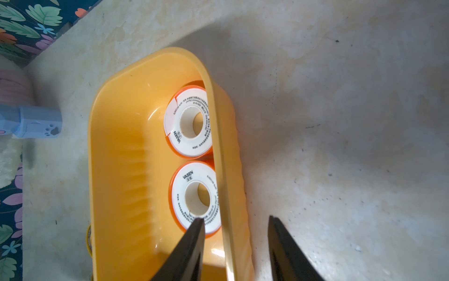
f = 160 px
Question: Suppose you drive the end effector forward by 1 inch. Would you still come up short of the spool at pixel column 196, row 194?
Answer: yes

Question: I need to center on the spool at pixel column 196, row 194. Shift left or right?
Answer: Easy: left.

